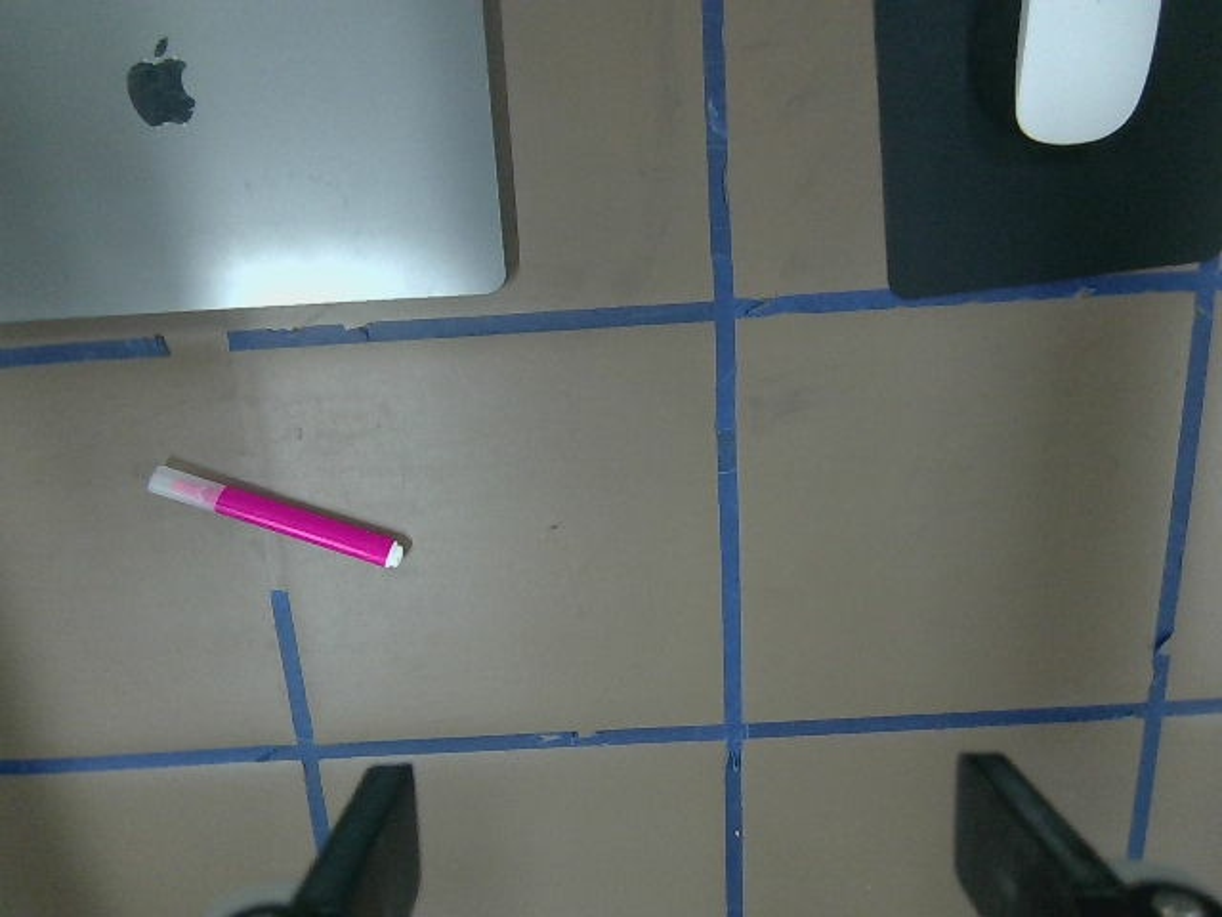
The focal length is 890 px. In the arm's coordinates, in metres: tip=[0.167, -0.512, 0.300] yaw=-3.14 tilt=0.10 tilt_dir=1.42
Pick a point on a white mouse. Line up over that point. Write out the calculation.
White mouse: pixel (1083, 48)
Going straight down, the gripper lands at: (647, 445)
Error right in the image ≈ 0.195 m
Error up in the image ≈ 0.181 m
Image right, in the arm's axes = (cos(yaw), sin(yaw)) = (cos(-3.14), sin(-3.14)) = (-1.000, -0.002)
Image up, in the arm's axes = (-sin(yaw), cos(yaw)) = (0.002, -1.000)
Move = error right × image right + error up × image up = 0.195 × (-1.000, -0.002) + 0.181 × (0.002, -1.000) = (-0.195, -0.181) m
Goal = tip + move = (0.167, -0.512) + (-0.195, -0.181) = (-0.028, -0.693) m
Distance to move = √((-0.195)² + (-0.181)²) = 0.266 m
Lined up already (within 0.02 m)? 0.266 ≥ 0.02, so no
